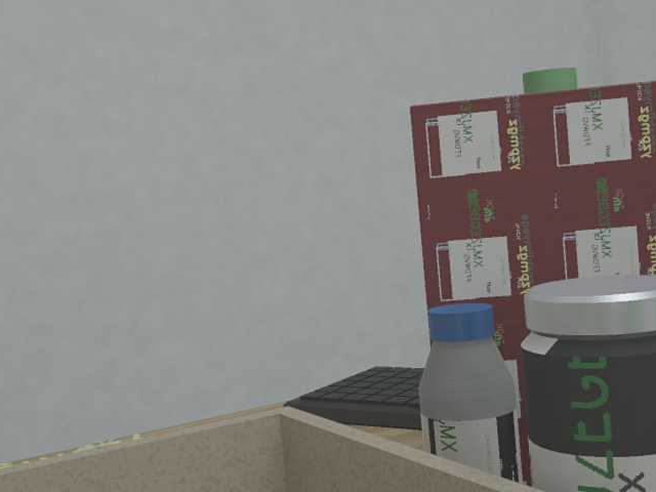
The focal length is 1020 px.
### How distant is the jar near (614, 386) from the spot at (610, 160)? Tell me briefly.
Looks like 17.5 centimeters.

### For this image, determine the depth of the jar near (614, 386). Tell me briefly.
Somewhere near 34.0 centimeters.

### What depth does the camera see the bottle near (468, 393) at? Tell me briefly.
The bottle near (468, 393) sits about 45.6 centimeters away.

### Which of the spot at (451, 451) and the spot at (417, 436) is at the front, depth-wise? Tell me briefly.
That's the spot at (451, 451).

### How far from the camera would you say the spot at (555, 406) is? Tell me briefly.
Maybe 35.2 centimeters.

